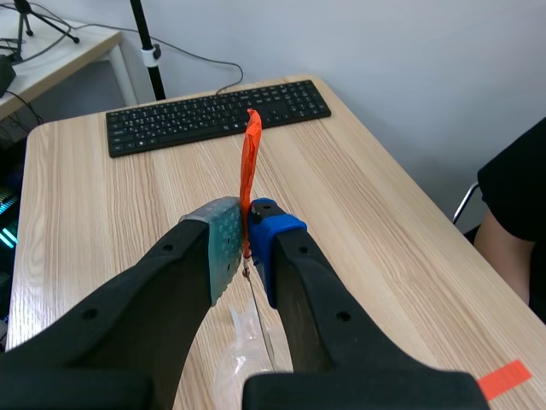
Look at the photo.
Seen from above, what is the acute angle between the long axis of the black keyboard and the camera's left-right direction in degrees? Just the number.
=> 18
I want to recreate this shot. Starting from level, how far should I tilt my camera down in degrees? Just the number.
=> 50
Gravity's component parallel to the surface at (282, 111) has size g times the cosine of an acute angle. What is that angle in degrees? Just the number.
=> 87
